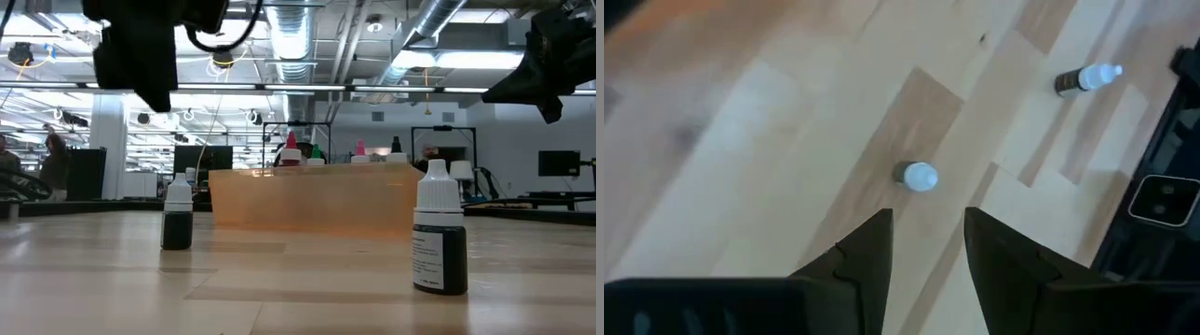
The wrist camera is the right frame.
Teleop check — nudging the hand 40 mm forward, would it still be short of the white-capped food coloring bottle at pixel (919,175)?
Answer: Yes
